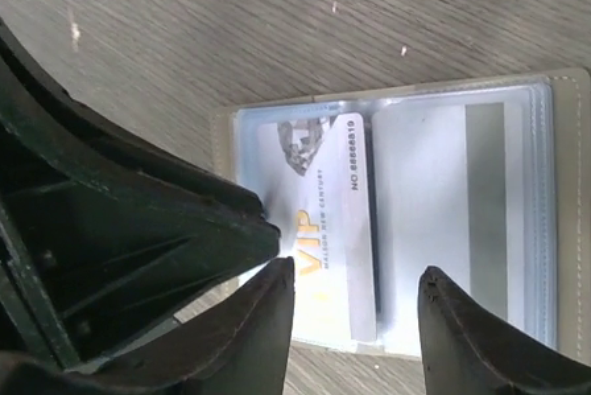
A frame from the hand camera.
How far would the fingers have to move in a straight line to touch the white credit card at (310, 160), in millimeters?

Estimated at 61 mm.

